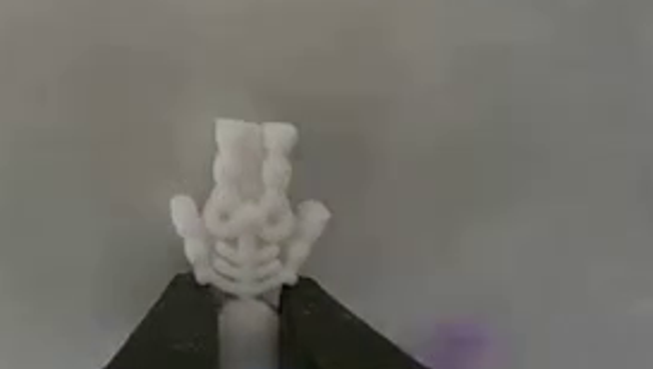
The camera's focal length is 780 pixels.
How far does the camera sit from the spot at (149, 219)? Roughly 10.4 centimeters
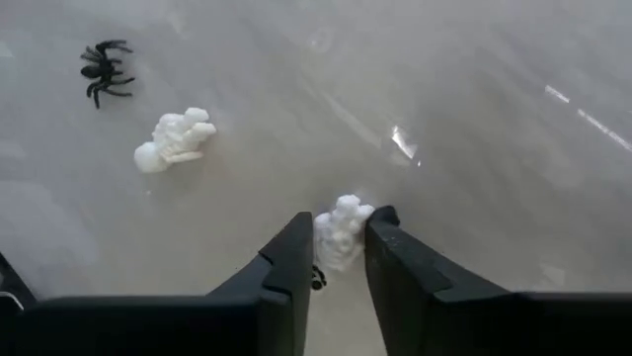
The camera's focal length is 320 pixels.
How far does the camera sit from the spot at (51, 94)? Roughly 14.4 centimeters
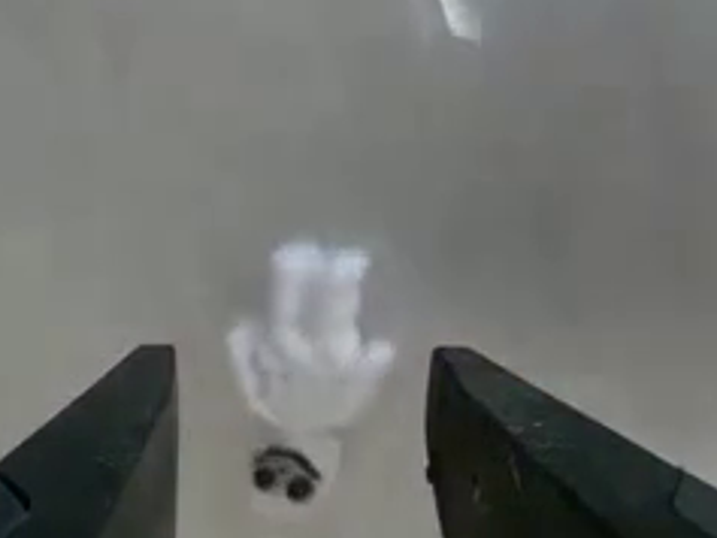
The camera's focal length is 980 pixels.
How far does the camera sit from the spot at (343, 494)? Roughly 13.3 centimeters
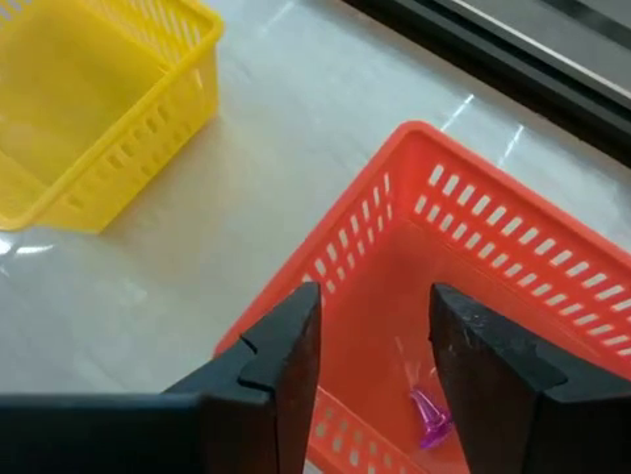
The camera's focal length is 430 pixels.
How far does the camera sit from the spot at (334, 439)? Roughly 14.0 centimeters
